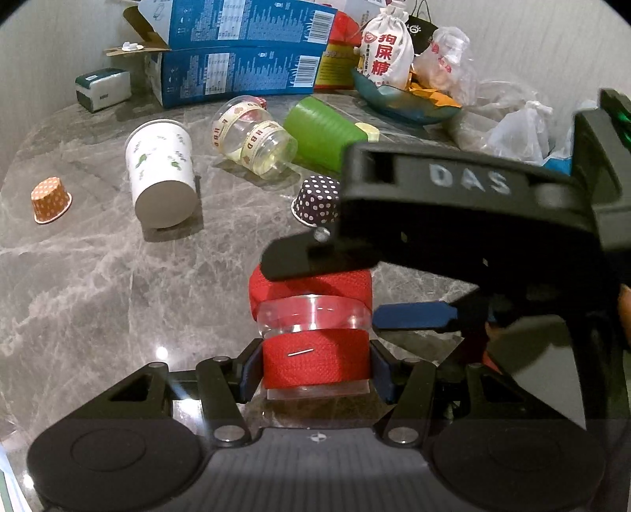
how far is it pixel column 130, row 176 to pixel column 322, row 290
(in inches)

7.6 inches

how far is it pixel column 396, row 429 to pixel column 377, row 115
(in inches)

23.0 inches

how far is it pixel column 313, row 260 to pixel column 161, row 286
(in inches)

5.4 inches

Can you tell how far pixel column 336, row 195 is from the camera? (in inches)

9.7 inches

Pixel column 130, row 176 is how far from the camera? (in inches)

7.9 inches

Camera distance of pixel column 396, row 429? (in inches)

2.4 inches

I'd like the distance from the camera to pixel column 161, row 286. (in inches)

7.5 inches

